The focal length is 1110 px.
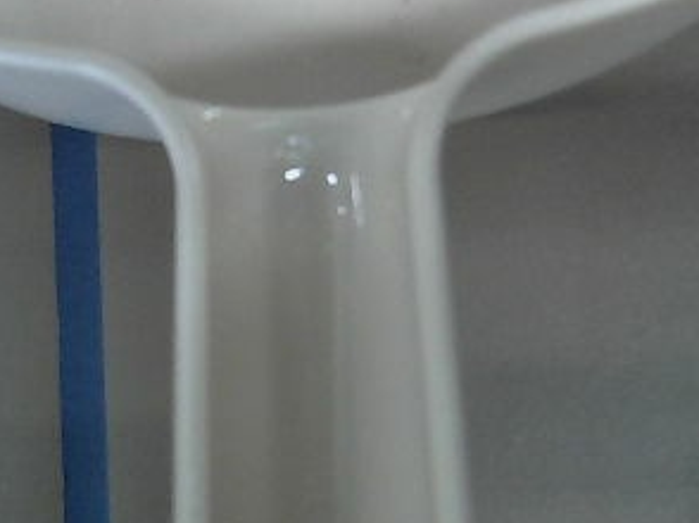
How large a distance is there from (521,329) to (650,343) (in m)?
0.028

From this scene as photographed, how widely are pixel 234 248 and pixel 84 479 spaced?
0.360 feet

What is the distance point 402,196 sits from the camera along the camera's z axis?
143mm

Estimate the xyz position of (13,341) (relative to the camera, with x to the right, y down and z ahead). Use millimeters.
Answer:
(-73, 17, 235)

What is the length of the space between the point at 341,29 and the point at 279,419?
100mm

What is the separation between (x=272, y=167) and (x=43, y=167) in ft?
0.357

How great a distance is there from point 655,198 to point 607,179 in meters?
0.011

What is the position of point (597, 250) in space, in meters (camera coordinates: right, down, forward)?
(0.052, -0.002, 0.242)

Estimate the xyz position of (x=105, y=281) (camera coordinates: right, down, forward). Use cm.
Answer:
(-5.2, 0.4, 23.6)

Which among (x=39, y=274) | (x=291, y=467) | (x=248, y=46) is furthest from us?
(x=39, y=274)

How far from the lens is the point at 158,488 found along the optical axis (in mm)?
232

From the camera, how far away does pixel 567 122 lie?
244mm

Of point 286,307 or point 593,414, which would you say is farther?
point 593,414

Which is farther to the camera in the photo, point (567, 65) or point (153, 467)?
point (153, 467)

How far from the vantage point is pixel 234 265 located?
14.1 centimetres

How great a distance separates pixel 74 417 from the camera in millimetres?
233

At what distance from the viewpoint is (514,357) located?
236 mm

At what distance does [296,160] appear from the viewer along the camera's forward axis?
14.8 cm

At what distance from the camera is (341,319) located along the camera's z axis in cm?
14.5

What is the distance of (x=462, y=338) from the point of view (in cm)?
23.4

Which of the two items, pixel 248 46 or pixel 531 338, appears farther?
pixel 531 338

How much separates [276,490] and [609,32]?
0.069 m

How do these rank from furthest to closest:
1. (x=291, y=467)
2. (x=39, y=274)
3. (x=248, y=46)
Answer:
(x=39, y=274), (x=248, y=46), (x=291, y=467)
